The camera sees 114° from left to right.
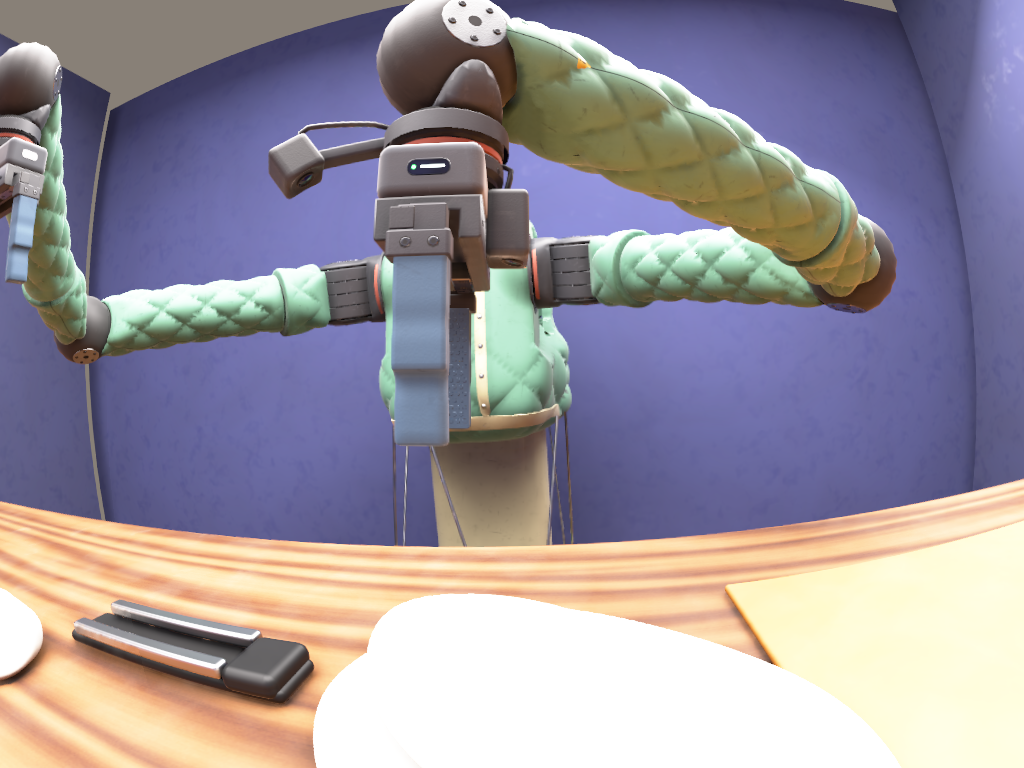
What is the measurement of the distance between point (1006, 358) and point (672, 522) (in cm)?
122.3

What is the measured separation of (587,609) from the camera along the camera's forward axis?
0.311m

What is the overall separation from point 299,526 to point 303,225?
40.21 inches

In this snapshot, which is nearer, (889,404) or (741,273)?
(741,273)

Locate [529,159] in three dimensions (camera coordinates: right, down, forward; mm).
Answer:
(54, -695, 1496)

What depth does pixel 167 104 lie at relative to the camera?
1655mm

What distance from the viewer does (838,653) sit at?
19.7cm

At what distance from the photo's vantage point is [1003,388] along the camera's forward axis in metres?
1.093

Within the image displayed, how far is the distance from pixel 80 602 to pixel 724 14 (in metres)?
2.158

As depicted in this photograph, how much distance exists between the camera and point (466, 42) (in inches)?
8.94

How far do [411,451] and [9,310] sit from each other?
1599mm

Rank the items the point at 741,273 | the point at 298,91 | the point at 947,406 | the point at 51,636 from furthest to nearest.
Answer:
the point at 298,91 > the point at 947,406 > the point at 741,273 > the point at 51,636

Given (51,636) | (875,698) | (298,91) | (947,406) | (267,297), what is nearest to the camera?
(875,698)

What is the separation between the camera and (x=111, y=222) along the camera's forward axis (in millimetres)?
1698

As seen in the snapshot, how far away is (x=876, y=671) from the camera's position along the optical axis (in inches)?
6.81

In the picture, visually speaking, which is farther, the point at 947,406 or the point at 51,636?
the point at 947,406

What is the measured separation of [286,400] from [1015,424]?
7.735 feet

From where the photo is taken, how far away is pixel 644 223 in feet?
4.802

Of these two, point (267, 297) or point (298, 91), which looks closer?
point (267, 297)

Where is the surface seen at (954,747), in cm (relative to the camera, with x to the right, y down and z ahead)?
(16.6, 13.6, 10.7)

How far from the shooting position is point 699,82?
1424 millimetres

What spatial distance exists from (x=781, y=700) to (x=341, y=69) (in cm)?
201.9

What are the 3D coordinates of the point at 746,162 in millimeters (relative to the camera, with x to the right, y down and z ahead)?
(165, -156, 315)
